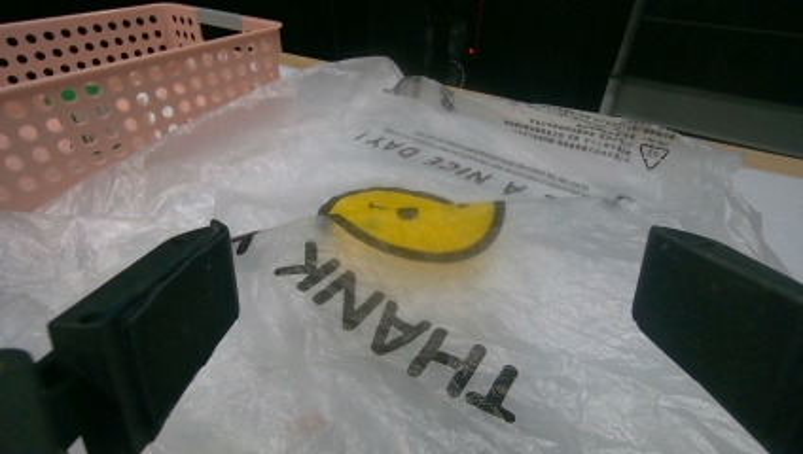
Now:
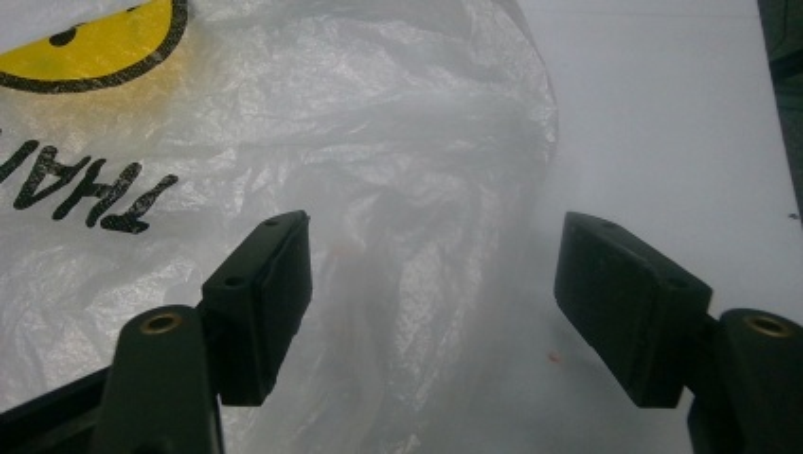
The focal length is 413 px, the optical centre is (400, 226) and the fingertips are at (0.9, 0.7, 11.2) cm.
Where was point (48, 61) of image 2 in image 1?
[397, 229]
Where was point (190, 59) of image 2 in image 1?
[504, 259]
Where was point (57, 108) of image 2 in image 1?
[396, 269]
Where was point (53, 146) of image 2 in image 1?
[394, 302]
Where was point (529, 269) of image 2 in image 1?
out of view
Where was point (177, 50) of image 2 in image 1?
[492, 247]
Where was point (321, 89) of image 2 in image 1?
[628, 323]
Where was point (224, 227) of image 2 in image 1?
[583, 442]
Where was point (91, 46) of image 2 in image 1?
[429, 226]
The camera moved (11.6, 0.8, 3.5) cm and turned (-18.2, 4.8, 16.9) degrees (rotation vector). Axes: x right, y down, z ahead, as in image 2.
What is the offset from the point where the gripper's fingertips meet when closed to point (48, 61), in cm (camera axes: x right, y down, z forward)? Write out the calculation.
Same point in image 1: (397, 229)
Lens distortion: small
With the camera's turn undone = (397, 229) rotated by (18.2, -4.8, -16.9) degrees = (343, 101)
Disparity in x = 343 − 48 = 295 px
Pixels from centre = 343 − 400 = -57 px
Depth = (focal length × move right − pixels from centre × move ahead) ÷ disparity = (413 × 11.6 − (-57) × 3.5) ÷ 295 = (4790.8 − (-199.5)) ÷ 295 = 4990.3 ÷ 295 = 16.9 cm
Right of the camera ≈ -14.6 cm
Down from the camera ≈ -6.8 cm
From the fingertips = (right, down, depth) − fingertips = (-14.6, -6.8, 16.9) − (0.9, 0.7, 11.2) = (-15.5, -7.5, 5.7) cm
Between the fingers? no
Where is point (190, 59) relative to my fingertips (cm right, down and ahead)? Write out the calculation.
Same point in image 1: (504, 259)
Lens distortion: small
With the camera's turn undone = (504, 259) rotated by (18.2, -4.8, -16.9) degrees = (457, 101)
Disparity in x = 457 − 190 = 267 px
Pixels from centre = 457 − 400 = 57 px
Depth = (focal length × move right − pixels from centre × move ahead) ÷ disparity = (413 × 11.6 − 57 × 3.5) ÷ 267 = (4790.8 − 199.5) ÷ 267 = 4591.3 ÷ 267 = 17.2 cm
Right of the camera ≈ -8.9 cm
Down from the camera ≈ -7.0 cm
From the fingertips = (right, down, depth) − fingertips = (-8.9, -7.0, 17.2) − (0.9, 0.7, 11.2) = (-9.8, -7.7, 6.0) cm
Between the fingers? no
